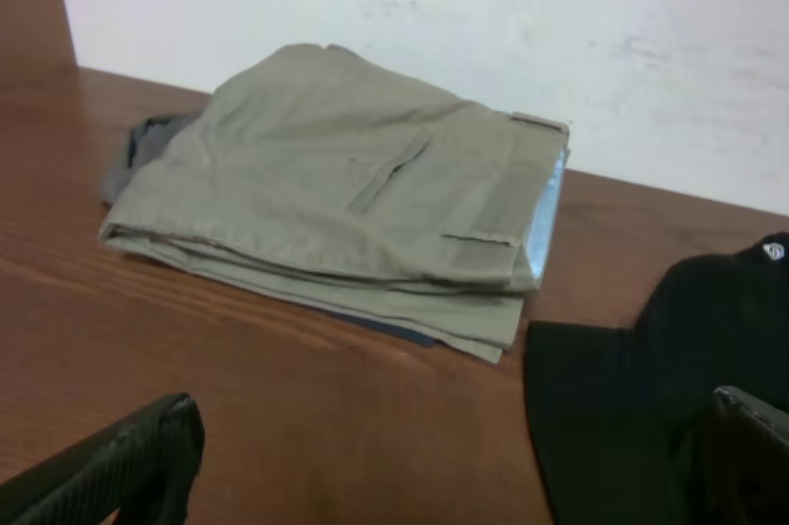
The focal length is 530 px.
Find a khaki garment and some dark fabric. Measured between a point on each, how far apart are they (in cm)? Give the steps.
Khaki garment: pixel (341, 192), depth ≈ 36.9 cm
Dark fabric: pixel (755, 323), depth ≈ 39.6 cm
Gap in the image plane ≈ 31.9 cm
Depth gap = 39.6 - 36.9 = 2.7 cm
Total distance = √(gap in the image plane² + depth gap²) = √(31.9² + 2.7²) = 32.0 cm
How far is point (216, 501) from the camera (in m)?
0.236
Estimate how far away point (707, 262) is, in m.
0.453
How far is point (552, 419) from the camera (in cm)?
29.6
